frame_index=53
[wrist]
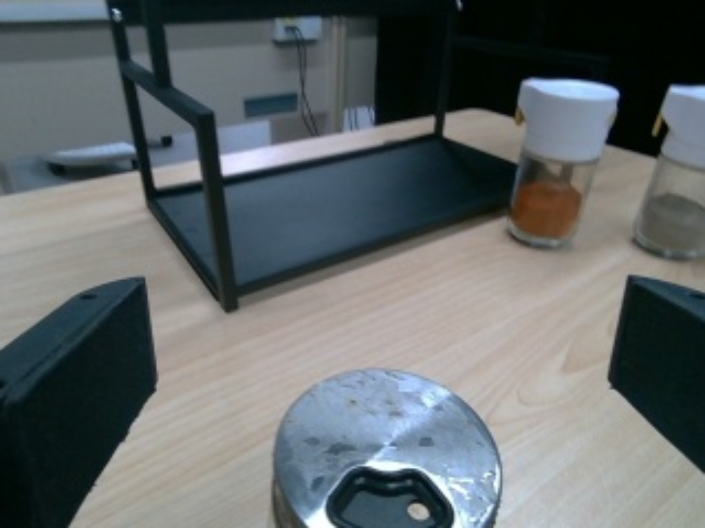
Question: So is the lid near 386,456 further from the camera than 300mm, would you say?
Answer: nope

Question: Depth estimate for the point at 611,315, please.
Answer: approximately 372mm

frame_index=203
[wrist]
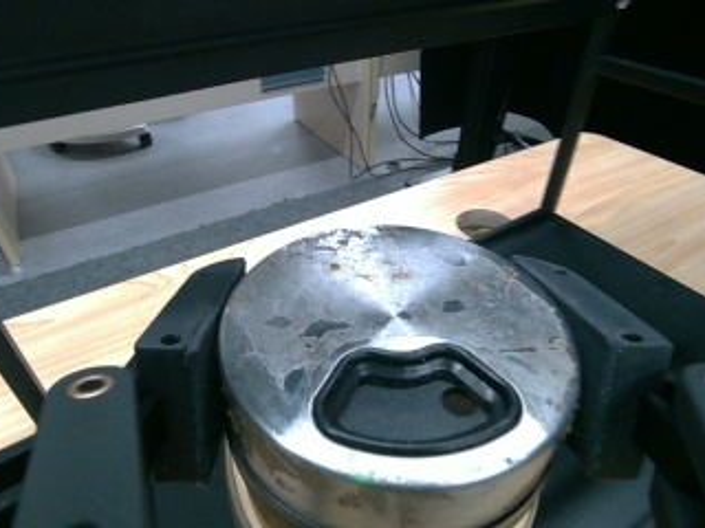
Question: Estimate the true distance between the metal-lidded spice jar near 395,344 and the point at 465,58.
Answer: approximately 1338mm

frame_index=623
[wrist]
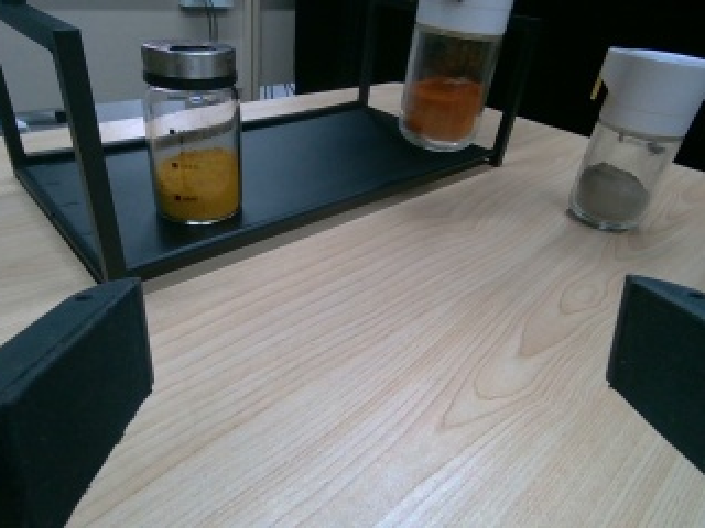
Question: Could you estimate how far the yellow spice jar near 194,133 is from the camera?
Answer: approximately 332mm

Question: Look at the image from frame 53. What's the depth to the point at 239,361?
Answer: approximately 307mm

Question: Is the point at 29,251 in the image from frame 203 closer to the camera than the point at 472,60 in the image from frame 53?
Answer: nope

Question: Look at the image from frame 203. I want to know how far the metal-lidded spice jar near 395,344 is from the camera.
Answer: approximately 76mm

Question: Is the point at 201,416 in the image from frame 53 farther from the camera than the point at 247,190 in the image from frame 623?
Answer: nope

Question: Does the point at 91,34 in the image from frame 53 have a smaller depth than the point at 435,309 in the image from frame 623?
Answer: nope

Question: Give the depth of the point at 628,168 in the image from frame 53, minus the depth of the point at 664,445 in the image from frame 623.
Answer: 439mm

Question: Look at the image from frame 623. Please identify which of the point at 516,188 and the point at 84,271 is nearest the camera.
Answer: the point at 84,271

